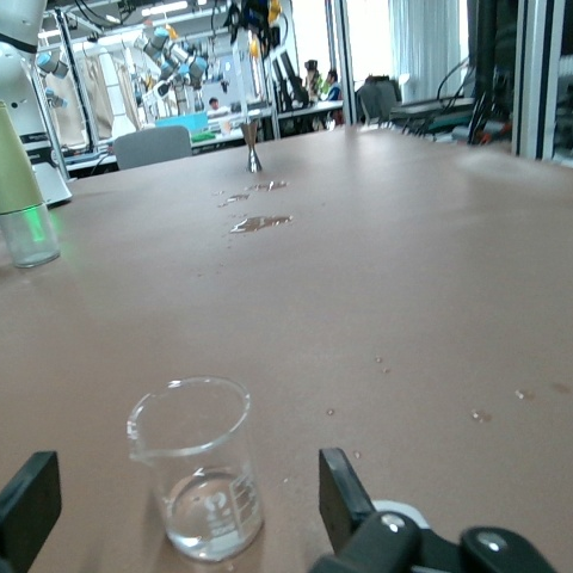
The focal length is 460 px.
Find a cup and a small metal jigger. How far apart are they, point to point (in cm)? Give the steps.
Cup: at (188, 429), depth ≈ 20.6 cm
Small metal jigger: at (248, 128), depth ≈ 116.0 cm
Offset in the image plane ≈ 47.2 cm
Depth offset = 116.0 - 20.6 = 95.4 cm
Distance = sqrt(offset in the image plane^2 + depth offset^2) = sqrt(47.2^2 + 95.4^2) = 106.4 cm
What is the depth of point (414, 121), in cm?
139.1
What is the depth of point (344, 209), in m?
0.658
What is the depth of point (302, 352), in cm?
32.3
